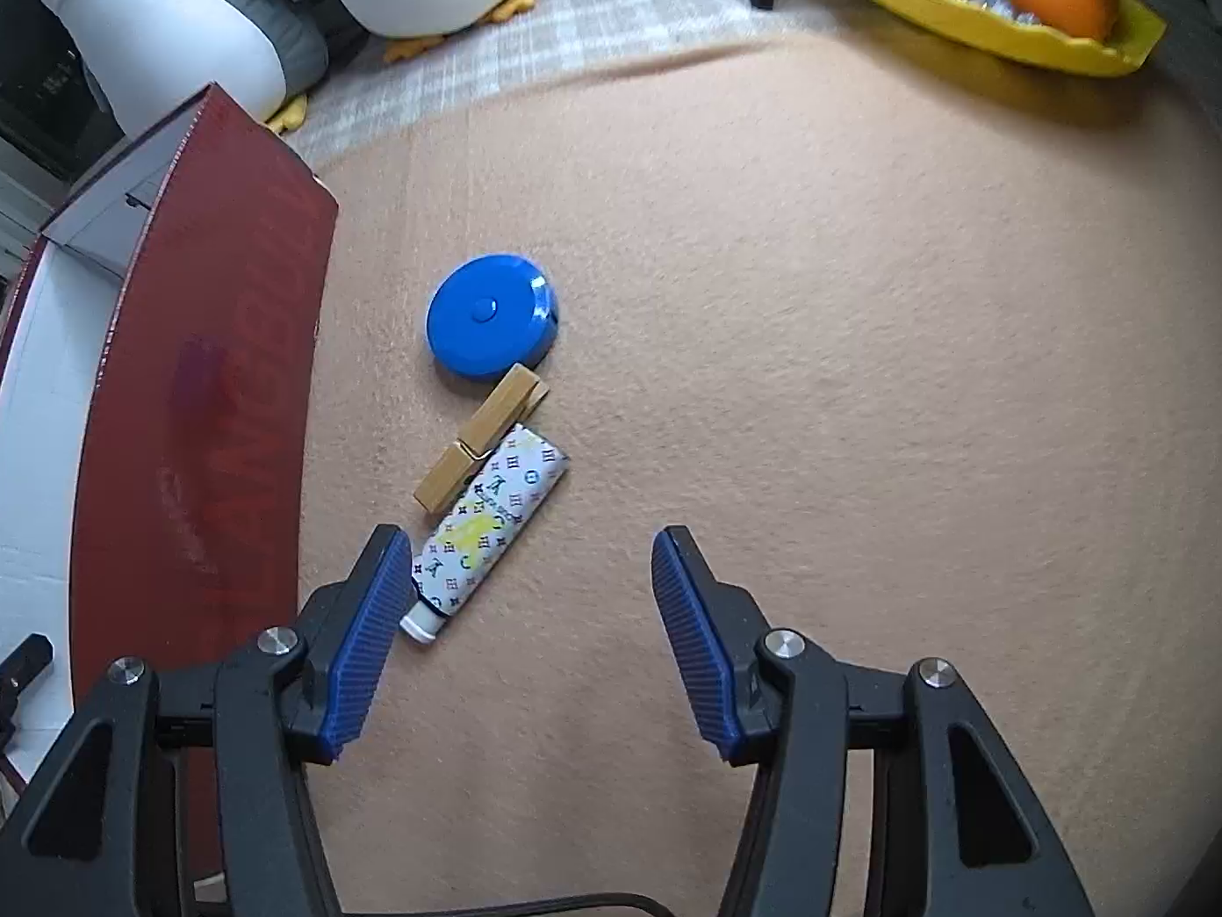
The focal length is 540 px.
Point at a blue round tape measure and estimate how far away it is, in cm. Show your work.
Position in the image: (490, 317)
Opposite edges: (426, 338), (556, 295)
Size in the image = √((556 - 426)² + (338 - 295)²) = 137 px
True size ≈ 5.1 cm
Distance = focal length · true size / size in the image = 540 · 5.1 / 137 = 20.1 cm
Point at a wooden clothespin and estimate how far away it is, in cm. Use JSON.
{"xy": [481, 438], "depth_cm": 18.2}
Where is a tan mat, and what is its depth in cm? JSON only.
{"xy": [835, 359], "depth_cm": 16.4}
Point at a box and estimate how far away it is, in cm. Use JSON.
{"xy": [212, 403], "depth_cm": 17.2}
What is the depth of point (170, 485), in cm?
14.9
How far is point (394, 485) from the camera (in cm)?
20.2
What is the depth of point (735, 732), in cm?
6.3
